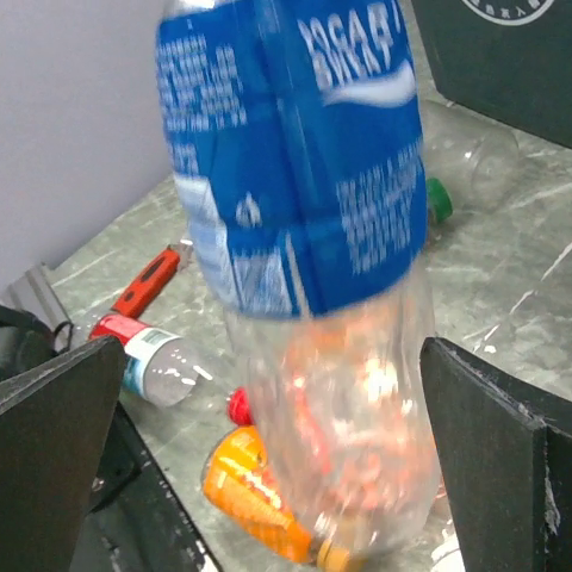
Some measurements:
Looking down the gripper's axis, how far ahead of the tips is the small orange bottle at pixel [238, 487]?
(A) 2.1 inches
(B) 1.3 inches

B

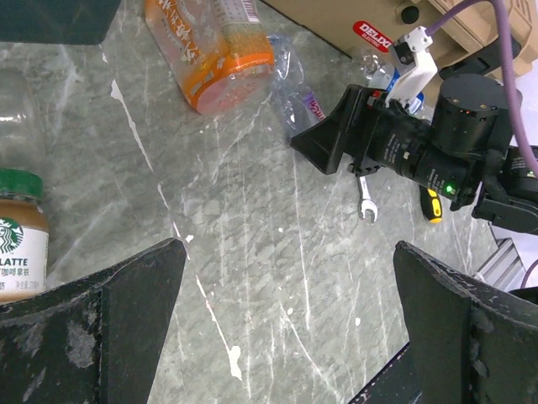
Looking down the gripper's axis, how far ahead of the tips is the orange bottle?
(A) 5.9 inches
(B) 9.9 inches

B

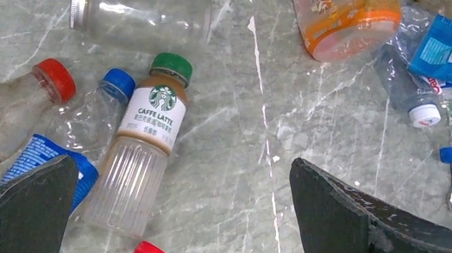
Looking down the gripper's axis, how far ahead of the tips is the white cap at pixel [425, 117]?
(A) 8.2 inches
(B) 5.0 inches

A

